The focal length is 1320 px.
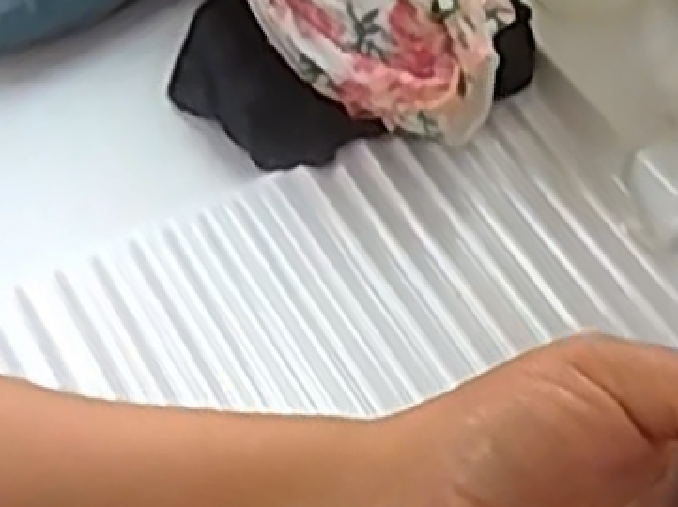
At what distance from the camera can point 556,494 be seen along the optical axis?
0.974ft

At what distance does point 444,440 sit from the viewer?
308 mm

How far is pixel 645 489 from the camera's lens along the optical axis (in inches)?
12.65

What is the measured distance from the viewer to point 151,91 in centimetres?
66.3

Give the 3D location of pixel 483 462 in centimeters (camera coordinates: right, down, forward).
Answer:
(3.3, 4.7, 30.2)

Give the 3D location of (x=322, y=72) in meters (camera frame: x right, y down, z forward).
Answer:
(-0.008, -0.085, 0.612)

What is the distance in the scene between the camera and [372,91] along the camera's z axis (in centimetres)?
58.8

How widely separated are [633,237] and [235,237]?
0.607ft

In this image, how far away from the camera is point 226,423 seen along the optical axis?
1.068 ft

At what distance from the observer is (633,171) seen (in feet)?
2.062

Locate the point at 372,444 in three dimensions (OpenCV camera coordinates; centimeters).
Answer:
(0.8, 4.5, 31.7)

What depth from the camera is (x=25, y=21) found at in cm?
64.0

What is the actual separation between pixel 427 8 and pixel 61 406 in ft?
1.004

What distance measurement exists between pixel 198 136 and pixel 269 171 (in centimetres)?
5.8

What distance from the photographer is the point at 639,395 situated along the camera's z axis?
0.973ft
